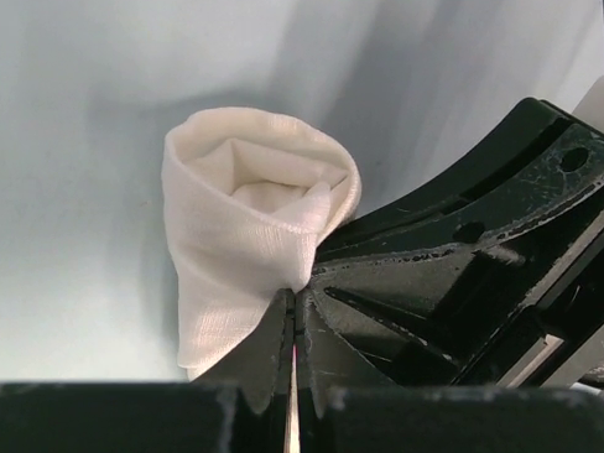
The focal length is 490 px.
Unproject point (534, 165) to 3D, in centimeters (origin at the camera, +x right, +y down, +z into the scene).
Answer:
(6.6, -1.8, 13.7)

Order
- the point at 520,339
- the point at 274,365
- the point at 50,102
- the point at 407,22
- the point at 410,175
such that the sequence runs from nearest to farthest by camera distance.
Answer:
the point at 274,365 < the point at 50,102 < the point at 520,339 < the point at 407,22 < the point at 410,175

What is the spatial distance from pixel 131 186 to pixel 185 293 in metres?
0.036

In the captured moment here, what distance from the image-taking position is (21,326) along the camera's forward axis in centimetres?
13.7

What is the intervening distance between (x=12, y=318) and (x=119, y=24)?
8.6 centimetres

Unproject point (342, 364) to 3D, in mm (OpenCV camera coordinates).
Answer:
(7, 25, 88)

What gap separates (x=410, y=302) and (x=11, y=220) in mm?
116

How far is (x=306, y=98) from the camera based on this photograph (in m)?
0.169

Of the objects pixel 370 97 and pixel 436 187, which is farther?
pixel 370 97

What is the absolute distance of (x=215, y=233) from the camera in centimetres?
13.4

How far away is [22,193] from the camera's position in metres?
0.123

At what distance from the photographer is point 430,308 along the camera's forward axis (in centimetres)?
15.3

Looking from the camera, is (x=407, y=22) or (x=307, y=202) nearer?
(x=307, y=202)

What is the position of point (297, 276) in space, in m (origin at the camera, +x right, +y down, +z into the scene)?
(-0.001, 0.014, 0.138)

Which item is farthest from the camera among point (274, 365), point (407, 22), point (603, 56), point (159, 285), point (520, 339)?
point (603, 56)

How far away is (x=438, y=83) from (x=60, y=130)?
0.510ft

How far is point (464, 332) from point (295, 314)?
0.198 feet

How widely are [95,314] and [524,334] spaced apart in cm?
13.1

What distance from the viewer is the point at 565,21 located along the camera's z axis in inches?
10.08

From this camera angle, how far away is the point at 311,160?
14.8 centimetres

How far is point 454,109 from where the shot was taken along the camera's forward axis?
22.7cm

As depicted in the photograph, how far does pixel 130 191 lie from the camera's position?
14.1cm

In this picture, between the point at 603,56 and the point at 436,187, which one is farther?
the point at 603,56
